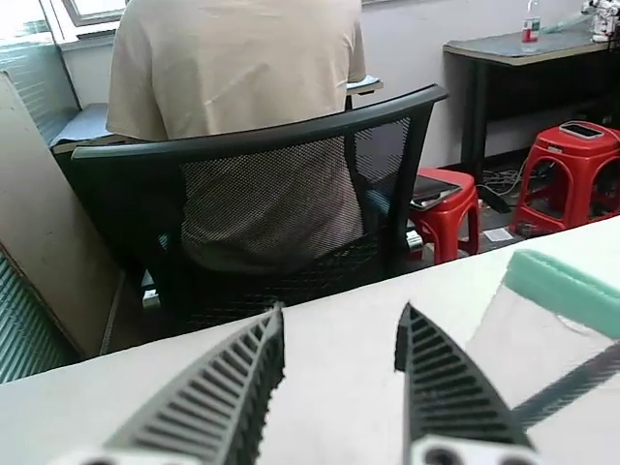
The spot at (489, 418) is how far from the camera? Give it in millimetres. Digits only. 83
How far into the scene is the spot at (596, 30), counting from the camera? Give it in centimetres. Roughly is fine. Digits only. 175
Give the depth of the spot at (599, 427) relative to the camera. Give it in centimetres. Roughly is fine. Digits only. 34
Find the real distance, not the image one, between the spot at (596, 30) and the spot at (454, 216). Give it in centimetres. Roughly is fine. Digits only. 108
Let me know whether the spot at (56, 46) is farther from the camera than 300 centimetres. No.
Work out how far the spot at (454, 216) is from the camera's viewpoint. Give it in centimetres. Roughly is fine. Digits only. 140
